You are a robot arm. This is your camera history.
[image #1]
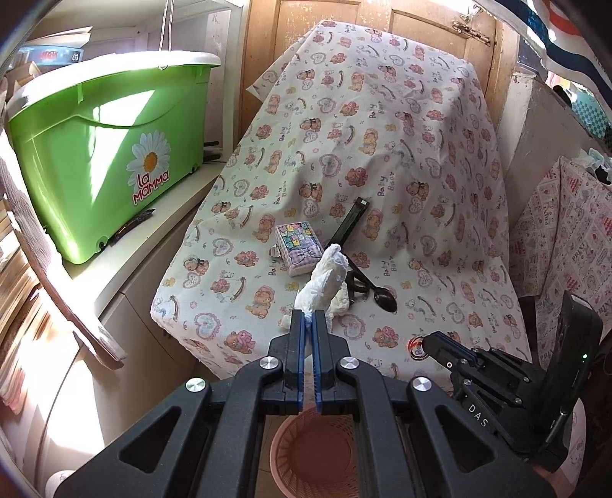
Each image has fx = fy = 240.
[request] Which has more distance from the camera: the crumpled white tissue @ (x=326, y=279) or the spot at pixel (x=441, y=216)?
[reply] The spot at pixel (x=441, y=216)
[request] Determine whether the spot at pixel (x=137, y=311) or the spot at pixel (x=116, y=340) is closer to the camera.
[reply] The spot at pixel (x=116, y=340)
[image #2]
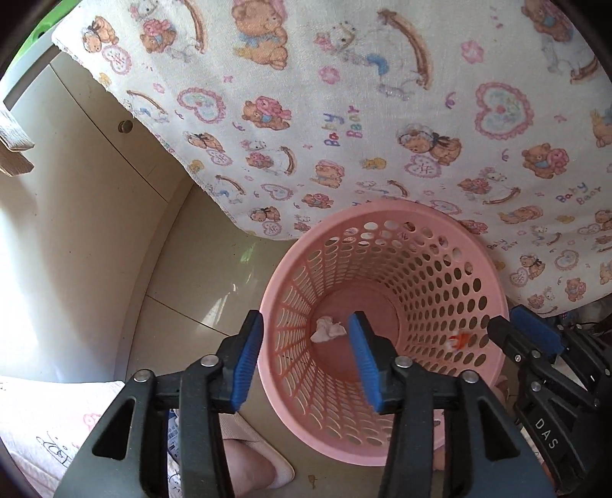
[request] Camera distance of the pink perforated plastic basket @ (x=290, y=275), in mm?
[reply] 193mm
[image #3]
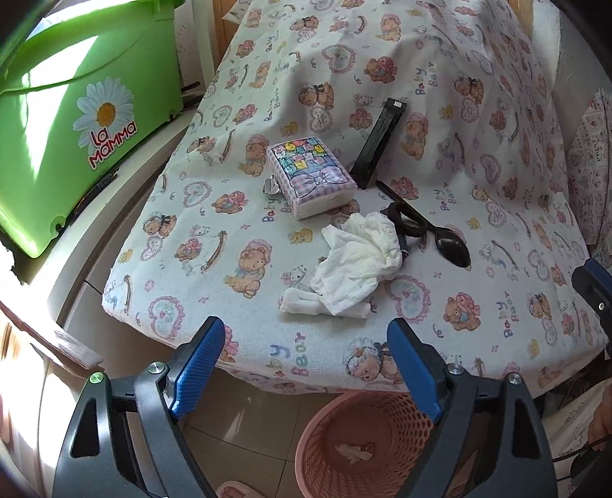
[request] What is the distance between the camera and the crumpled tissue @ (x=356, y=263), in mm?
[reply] 148mm
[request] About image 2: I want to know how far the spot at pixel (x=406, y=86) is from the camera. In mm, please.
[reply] 77mm
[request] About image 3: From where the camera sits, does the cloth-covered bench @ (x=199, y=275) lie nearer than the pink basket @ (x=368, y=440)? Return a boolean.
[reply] True
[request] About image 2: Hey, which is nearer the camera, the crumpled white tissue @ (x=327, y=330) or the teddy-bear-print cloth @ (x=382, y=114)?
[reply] The teddy-bear-print cloth
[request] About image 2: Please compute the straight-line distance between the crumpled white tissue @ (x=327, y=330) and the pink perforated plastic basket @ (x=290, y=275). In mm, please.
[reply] 219mm
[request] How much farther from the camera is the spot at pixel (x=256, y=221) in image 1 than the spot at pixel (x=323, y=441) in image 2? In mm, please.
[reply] 205mm
